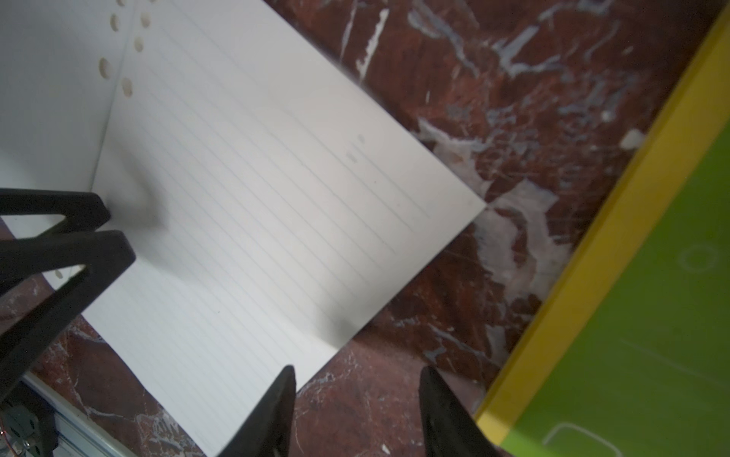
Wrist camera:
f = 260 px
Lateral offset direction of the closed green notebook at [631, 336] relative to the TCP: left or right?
Should be right.
